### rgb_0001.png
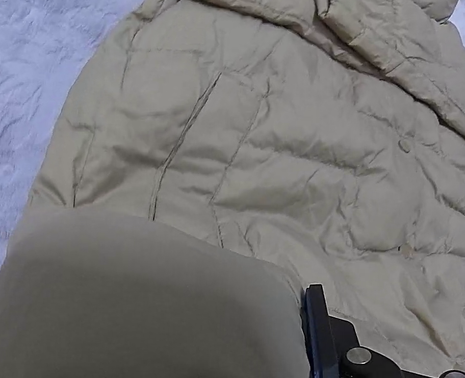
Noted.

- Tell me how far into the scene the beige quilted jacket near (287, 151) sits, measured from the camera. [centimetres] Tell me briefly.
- Close to 21.5 centimeters.
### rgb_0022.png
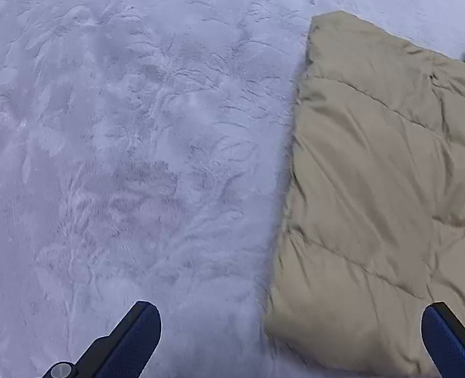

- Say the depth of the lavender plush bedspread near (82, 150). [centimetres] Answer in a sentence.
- Its depth is about 23.4 centimeters.
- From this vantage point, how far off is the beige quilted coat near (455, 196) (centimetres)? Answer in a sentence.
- I'd say 16.5 centimeters.
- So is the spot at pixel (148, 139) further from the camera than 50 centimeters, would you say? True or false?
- false
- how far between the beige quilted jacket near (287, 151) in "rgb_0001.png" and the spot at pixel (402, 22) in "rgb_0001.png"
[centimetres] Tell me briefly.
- Estimated: 22.9 centimeters.
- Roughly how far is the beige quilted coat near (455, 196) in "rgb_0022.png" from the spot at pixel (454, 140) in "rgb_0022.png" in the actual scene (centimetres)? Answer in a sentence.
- My estimate is 4.3 centimeters.
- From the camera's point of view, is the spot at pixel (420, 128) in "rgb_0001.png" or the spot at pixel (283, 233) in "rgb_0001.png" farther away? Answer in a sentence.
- The spot at pixel (420, 128) in "rgb_0001.png" is the more distant one.
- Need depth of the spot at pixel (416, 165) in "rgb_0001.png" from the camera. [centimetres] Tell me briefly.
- Close to 27.2 centimeters.
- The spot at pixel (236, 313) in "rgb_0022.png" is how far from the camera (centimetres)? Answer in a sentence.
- I'd say 19.8 centimeters.
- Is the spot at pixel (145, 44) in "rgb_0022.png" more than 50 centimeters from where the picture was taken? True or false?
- false
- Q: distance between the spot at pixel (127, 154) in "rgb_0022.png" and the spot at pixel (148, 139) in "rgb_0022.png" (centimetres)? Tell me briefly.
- About 2.0 centimeters, straight-line.
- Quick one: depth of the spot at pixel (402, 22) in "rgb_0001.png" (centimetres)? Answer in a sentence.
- Its depth is about 27.9 centimeters.
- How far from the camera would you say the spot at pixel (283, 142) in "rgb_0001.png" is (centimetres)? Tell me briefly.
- Depth: 21.3 centimeters.
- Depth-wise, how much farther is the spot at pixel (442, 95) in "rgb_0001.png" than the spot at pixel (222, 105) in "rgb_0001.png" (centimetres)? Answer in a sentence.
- Depth difference is 9.6 centimeters.
